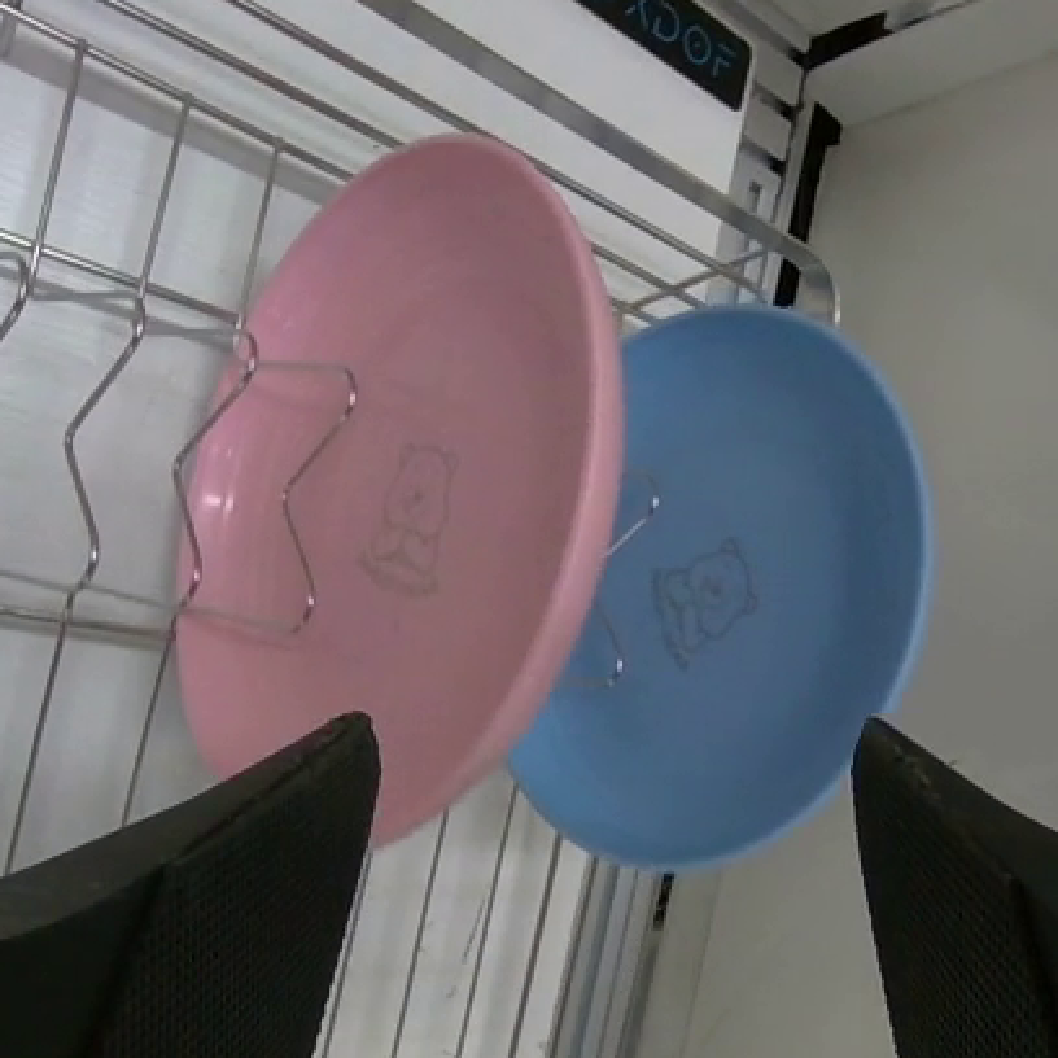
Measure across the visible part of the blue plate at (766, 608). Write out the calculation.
Physical size: about 18.7 cm
Opposite edges: (669, 870), (820, 325)
Size in the image = sqrt((820 - 669)^2 + (870 - 325)^2) = 566 px
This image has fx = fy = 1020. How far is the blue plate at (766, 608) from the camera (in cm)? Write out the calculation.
Depth = focal length * physical size / size in the image = 1020 * 18.7 / 566 = 33.7 cm
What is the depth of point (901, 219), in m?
0.53
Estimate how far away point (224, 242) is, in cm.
35.0
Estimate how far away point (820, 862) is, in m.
0.50
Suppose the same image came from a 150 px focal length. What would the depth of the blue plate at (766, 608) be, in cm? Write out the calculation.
Depth = focal length * physical size / size in the image = 150 * 18.7 / 566 = 5.0 cm
